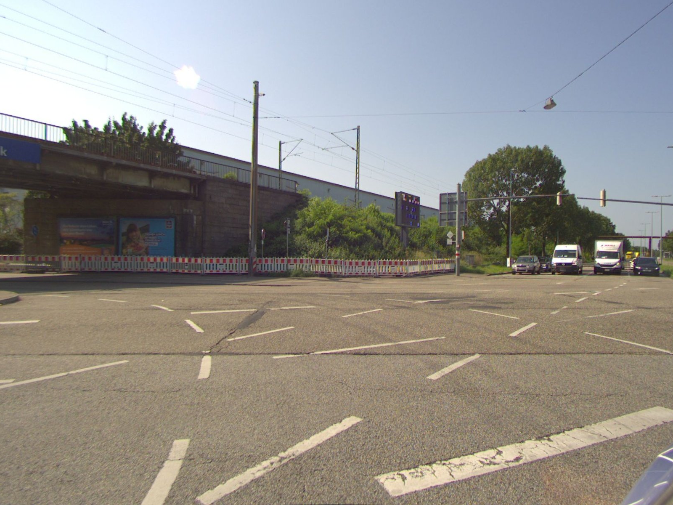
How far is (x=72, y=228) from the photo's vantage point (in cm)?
2714

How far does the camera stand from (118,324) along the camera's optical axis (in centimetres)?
788

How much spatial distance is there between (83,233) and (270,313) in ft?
77.3

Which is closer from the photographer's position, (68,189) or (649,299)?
(649,299)

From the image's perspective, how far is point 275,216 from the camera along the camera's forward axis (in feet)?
108

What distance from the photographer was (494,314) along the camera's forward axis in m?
9.05

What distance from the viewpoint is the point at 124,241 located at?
2709 centimetres

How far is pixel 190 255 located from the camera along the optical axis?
2729cm

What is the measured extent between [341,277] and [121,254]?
1372cm

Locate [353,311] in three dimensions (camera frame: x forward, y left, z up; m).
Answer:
(9.38, -0.38, -1.28)

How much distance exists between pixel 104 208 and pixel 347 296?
21.5 m

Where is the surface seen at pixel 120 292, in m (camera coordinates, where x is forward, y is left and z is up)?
(14.10, 7.27, -1.30)

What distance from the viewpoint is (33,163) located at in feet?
68.1

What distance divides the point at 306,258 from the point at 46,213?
17247mm

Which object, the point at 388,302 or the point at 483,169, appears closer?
the point at 388,302

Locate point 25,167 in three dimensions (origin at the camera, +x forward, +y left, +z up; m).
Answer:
(20.32, 15.17, 3.98)

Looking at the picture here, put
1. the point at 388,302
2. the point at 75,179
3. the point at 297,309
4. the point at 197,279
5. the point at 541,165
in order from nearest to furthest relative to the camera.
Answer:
1. the point at 297,309
2. the point at 388,302
3. the point at 197,279
4. the point at 75,179
5. the point at 541,165

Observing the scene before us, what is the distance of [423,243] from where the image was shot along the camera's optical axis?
39.3 metres

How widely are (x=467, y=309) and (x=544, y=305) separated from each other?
7.26 ft

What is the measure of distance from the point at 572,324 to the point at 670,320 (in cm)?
218

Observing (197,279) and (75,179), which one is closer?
(197,279)

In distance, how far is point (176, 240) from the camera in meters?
27.2

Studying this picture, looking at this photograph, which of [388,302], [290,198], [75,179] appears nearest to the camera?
[388,302]
